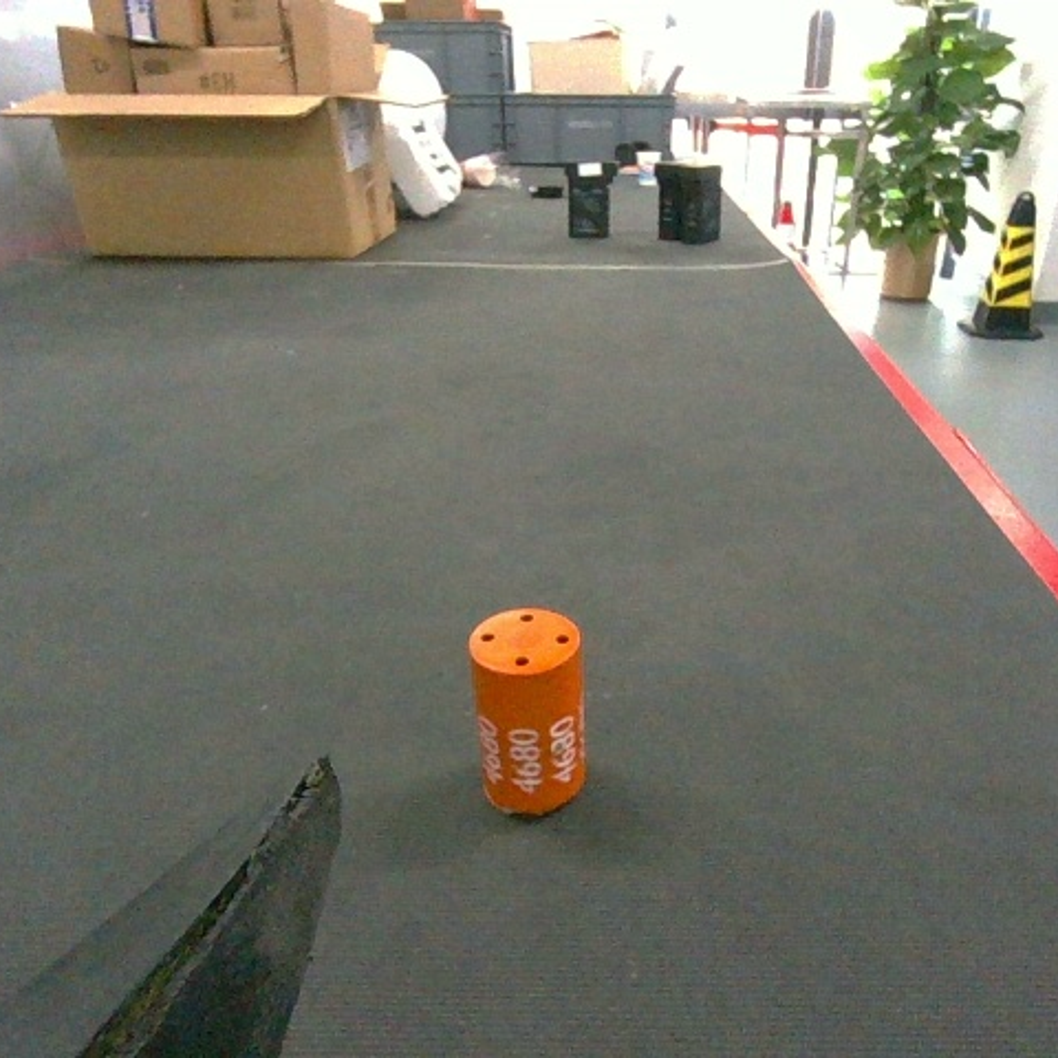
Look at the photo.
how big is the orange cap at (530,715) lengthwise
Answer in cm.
8.8
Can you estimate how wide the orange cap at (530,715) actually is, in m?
0.044
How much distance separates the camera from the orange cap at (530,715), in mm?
347
